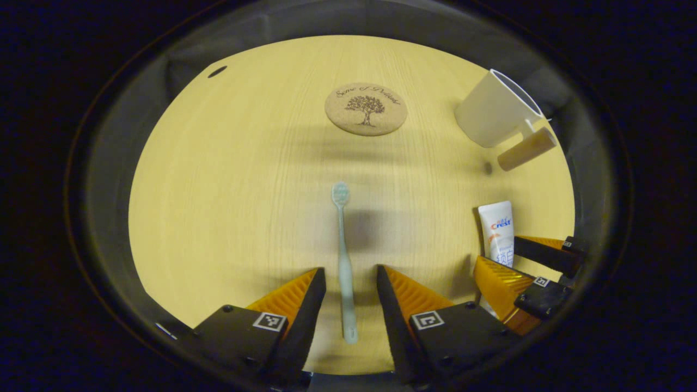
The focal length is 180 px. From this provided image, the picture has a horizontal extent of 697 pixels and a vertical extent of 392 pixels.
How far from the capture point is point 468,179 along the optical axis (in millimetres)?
160

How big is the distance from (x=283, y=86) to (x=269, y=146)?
0.12 m

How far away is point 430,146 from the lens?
0.539 ft

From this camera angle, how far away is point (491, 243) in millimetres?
134

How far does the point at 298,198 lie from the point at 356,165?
0.06 metres

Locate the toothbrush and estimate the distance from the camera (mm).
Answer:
(344,256), 142 mm

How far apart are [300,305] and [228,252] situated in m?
0.11

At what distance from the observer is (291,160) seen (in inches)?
6.25

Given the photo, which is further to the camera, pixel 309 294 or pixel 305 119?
pixel 305 119

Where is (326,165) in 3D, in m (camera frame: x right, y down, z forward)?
(-0.020, -0.039, 0.159)

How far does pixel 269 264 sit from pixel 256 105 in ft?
0.70

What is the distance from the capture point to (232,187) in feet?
0.50

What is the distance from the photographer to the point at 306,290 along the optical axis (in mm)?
104

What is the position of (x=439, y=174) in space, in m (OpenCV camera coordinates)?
(0.093, -0.032, 0.159)

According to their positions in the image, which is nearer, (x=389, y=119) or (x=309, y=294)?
(x=309, y=294)

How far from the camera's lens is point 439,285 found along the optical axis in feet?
0.46

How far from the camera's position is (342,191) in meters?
0.15
